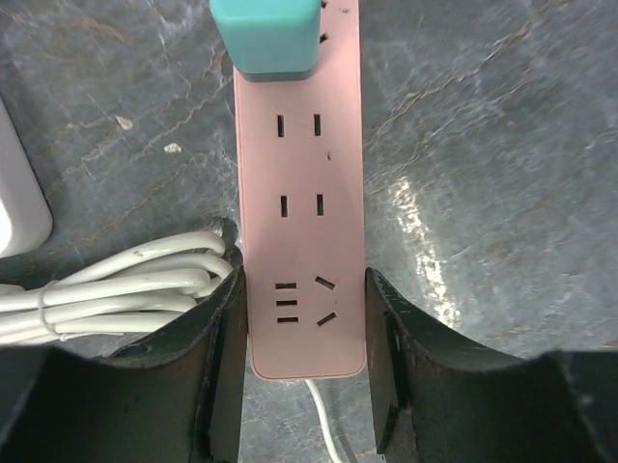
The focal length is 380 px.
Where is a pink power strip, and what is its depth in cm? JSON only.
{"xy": [301, 213], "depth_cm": 13.3}
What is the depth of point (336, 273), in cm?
13.6
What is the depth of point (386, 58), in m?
0.167
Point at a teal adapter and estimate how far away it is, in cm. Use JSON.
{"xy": [266, 33], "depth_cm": 9.1}
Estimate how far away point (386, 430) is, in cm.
10.4
